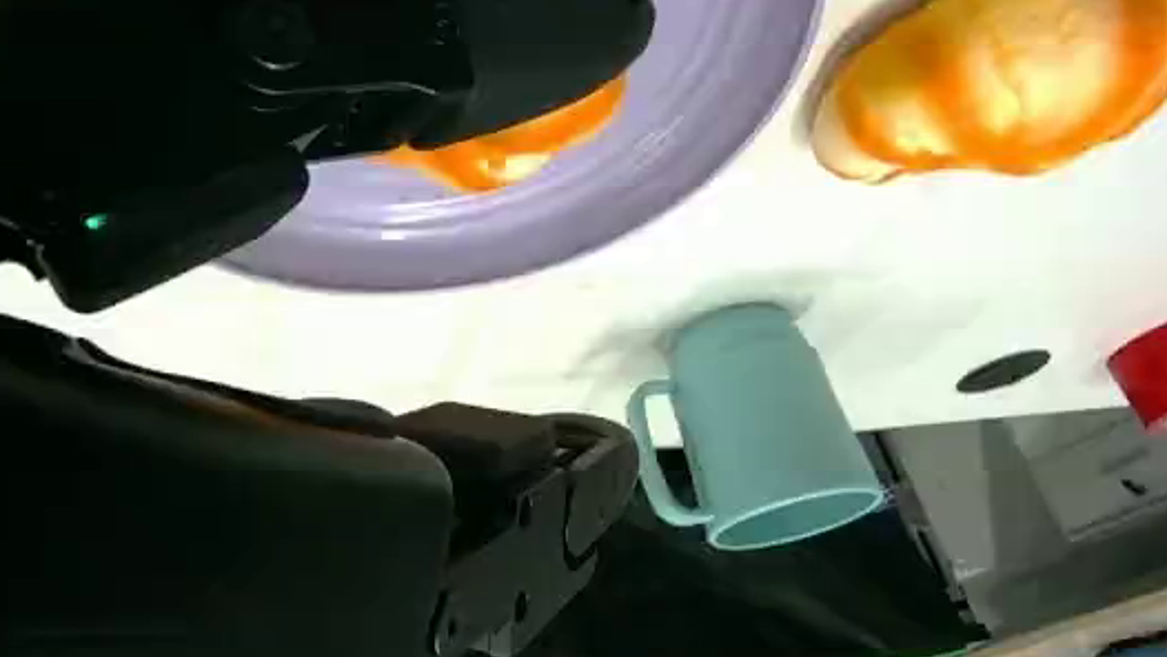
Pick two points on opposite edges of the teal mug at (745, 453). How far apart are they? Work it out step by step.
Actual span ≈ 11.0 cm
Edge pixels: (684, 331), (790, 543)
Apparent span = √((790 − 684)² + (543 − 331)²) = 237 px
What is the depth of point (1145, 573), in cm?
150.8
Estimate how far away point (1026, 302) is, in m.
0.459
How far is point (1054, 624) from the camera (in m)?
1.471
